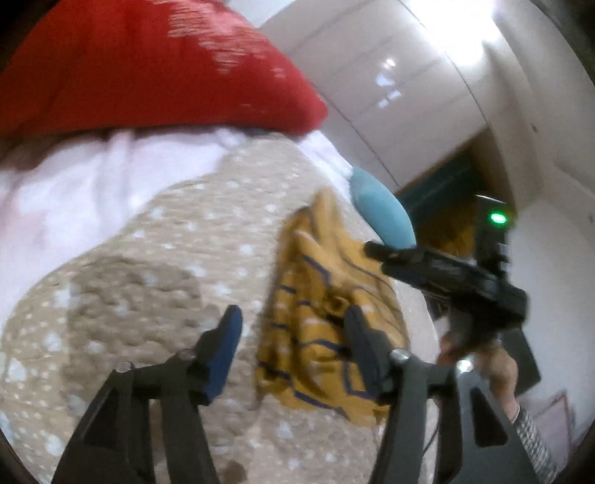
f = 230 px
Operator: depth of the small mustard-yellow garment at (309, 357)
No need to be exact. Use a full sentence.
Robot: The camera sees the small mustard-yellow garment at (309, 357) at a depth of 15 centimeters.
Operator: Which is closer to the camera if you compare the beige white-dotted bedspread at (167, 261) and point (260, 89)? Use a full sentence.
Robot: Comparing the beige white-dotted bedspread at (167, 261) with point (260, 89), the nearer to the camera is the beige white-dotted bedspread at (167, 261).
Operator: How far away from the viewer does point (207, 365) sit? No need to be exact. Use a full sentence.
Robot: Judging by eye, point (207, 365) is 7 centimeters from the camera.
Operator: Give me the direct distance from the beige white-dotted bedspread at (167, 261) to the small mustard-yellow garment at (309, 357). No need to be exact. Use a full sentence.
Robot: The segment joining the beige white-dotted bedspread at (167, 261) and the small mustard-yellow garment at (309, 357) has a length of 12 centimeters.
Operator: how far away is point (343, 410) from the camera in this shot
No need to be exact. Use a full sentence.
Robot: Seen from the camera, point (343, 410) lies at a depth of 18 centimeters.
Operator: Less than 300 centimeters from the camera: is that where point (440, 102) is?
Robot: yes
